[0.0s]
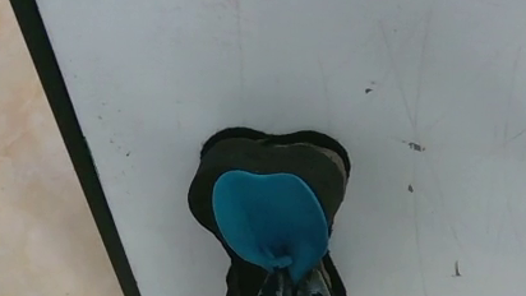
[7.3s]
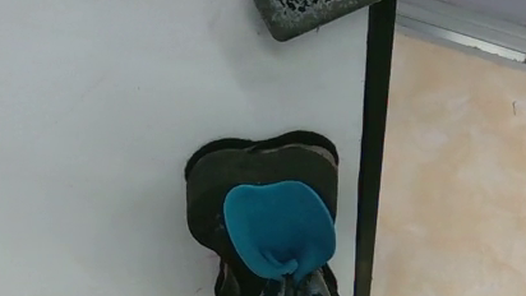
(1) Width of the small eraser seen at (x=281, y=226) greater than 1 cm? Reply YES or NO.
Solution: YES
